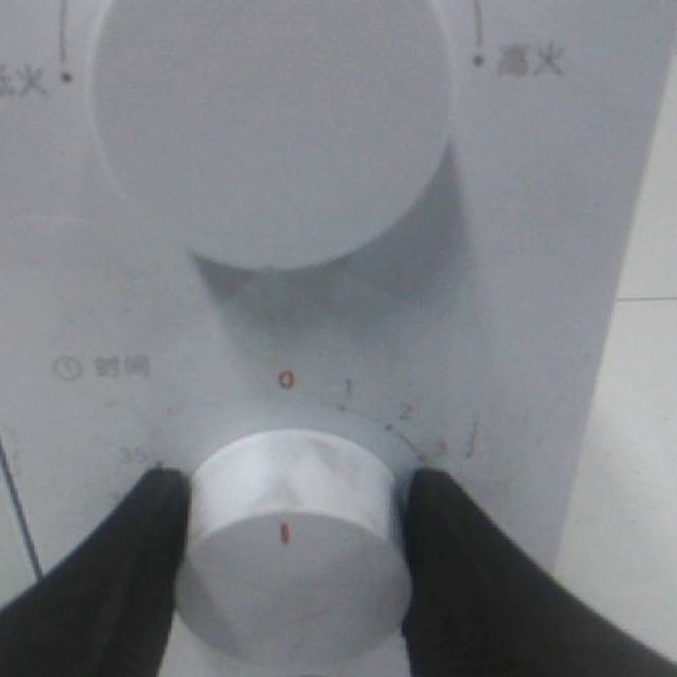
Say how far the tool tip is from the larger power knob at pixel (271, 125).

69 mm

